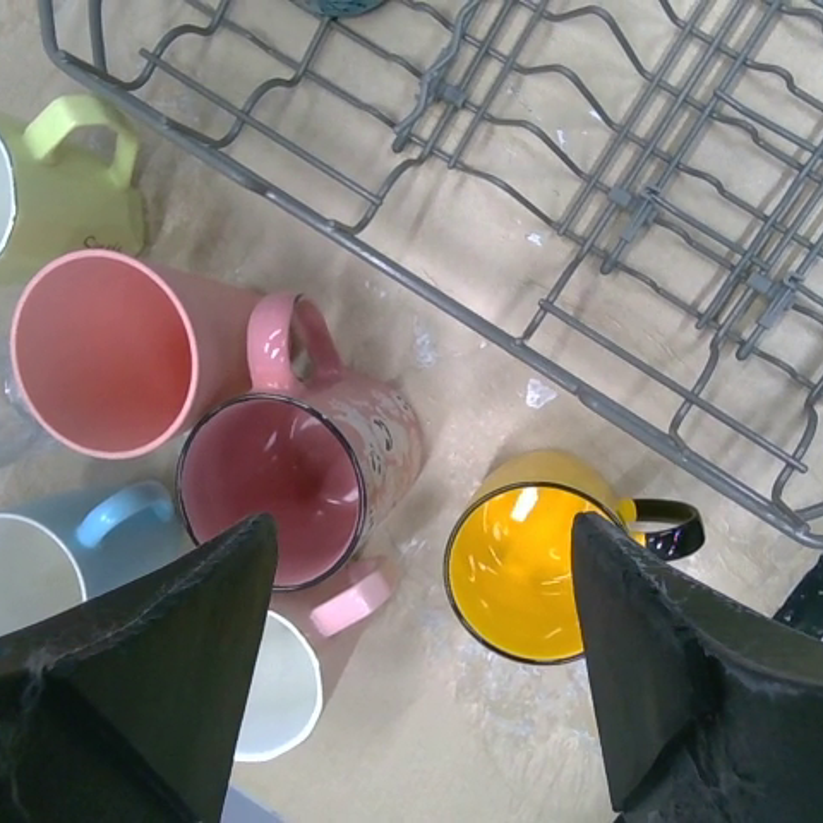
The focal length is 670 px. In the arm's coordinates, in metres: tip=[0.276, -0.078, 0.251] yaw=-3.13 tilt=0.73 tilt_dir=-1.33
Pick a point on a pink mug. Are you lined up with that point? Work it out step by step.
Pink mug: at (129, 347)
Going straight down, the gripper lands at: (524, 411)
Gap right in the picture ≈ -0.197 m
Gap up in the picture ≈ 0.036 m
Picture right, in the arm's axes = (cos(yaw), sin(yaw)) = (cos(-3.13), sin(-3.13)) = (-1.000, -0.012)
Picture up, in the arm's axes = (-sin(yaw), cos(yaw)) = (0.012, -1.000)
Move = gap right × picture right + gap up × picture up = -0.197 × (-1.000, -0.012) + 0.036 × (0.012, -1.000) = (0.197, -0.034) m
New position = tip + move = (0.276, -0.078) + (0.197, -0.034) = (0.473, -0.112) m
Length of the move = √(0.197² + (-0.034)²) = 0.200 m
Lined up (within 0.02 m)? 0.200 ≥ 0.02, so no
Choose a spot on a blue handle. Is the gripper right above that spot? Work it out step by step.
Blue handle: at (144, 496)
Going straight down, the gripper lands at: (524, 411)
Gap right in the picture ≈ -0.184 m
Gap up in the picture ≈ -0.039 m
Picture right, in the arm's axes = (cos(yaw), sin(yaw)) = (cos(-3.13), sin(-3.13)) = (-1.000, -0.012)
Picture up, in the arm's axes = (-sin(yaw), cos(yaw)) = (0.012, -1.000)
Move = gap right × picture right + gap up × picture up = -0.184 × (-1.000, -0.012) + (-0.039) × (0.012, -1.000) = (0.184, 0.041) m
New position = tip + move = (0.276, -0.078) + (0.184, 0.041) = (0.460, -0.037) m
Length of the move = √(0.184² + 0.041²) = 0.189 m
Lined up (within 0.02 m)? 0.189 ≥ 0.02, so no
